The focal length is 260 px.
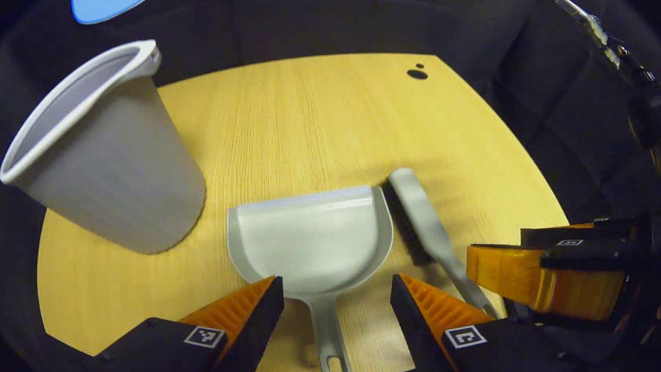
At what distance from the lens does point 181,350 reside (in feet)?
0.190

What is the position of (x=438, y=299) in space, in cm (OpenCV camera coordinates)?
(5.7, 6.8, 11.1)

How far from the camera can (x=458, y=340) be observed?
66mm

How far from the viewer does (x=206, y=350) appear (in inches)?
2.41

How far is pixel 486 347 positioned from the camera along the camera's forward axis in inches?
2.28

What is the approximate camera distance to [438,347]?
7.1cm

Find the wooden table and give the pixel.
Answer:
[302,109]

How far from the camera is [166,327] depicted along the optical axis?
2.74 inches

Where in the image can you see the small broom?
(424,221)

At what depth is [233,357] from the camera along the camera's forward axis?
7.0 centimetres

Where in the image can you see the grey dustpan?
(311, 240)

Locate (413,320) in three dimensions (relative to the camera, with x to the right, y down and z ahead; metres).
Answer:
(0.041, 0.075, 0.102)

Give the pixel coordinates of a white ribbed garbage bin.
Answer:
(104, 149)

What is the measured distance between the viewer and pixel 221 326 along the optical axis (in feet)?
0.283
